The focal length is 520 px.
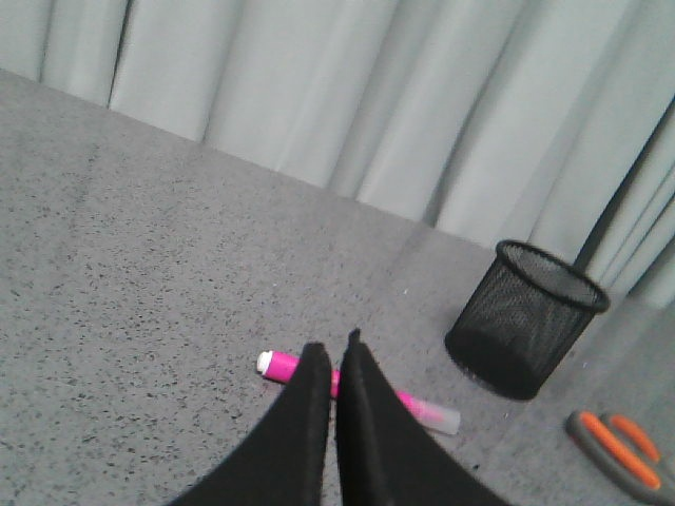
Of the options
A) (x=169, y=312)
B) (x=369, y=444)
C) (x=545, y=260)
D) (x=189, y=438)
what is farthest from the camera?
(x=545, y=260)

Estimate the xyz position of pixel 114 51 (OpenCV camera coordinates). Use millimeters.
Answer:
(-236, -191, 554)

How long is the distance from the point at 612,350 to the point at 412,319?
260 millimetres

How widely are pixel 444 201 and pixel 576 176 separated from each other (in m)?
0.183

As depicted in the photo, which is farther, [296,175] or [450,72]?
[296,175]

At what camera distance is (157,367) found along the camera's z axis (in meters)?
0.289

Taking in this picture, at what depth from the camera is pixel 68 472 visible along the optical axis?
221mm

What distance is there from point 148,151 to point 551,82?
0.449 metres

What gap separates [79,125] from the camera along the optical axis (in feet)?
1.704

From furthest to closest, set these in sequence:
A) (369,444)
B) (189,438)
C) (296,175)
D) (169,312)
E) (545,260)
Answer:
(296,175) > (545,260) > (169,312) > (189,438) > (369,444)

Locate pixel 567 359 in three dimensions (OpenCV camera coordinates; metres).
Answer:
(0.219, 0.122, 0.501)

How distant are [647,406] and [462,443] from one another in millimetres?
251

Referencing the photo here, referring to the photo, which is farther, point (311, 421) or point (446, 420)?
point (446, 420)

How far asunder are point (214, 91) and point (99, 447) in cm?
44.3

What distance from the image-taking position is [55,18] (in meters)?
0.538

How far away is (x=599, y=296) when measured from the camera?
0.395m

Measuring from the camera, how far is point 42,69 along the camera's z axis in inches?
22.20

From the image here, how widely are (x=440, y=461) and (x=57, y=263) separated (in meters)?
0.323

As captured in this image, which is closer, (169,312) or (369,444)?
(369,444)

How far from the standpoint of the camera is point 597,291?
401 mm

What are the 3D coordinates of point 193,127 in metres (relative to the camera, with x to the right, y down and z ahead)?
(-0.166, -0.121, 0.599)

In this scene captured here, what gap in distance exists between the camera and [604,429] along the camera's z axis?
0.389m

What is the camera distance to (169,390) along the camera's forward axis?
0.913 feet
